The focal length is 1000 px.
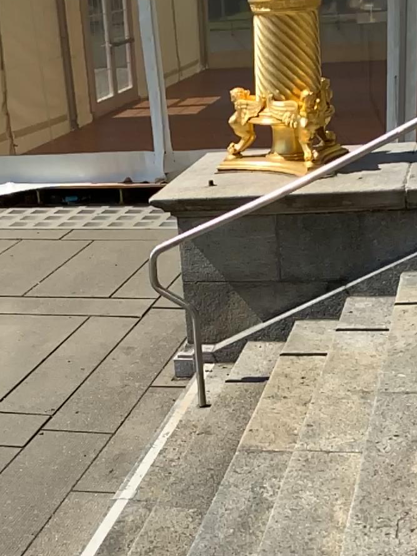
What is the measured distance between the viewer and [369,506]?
129 inches

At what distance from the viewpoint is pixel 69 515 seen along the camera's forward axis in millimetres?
4428

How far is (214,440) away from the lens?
4.67 meters

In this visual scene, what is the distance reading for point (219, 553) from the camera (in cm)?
355

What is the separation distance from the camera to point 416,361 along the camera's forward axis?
14.5ft

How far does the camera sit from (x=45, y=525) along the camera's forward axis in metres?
4.41

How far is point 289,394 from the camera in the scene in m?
4.85
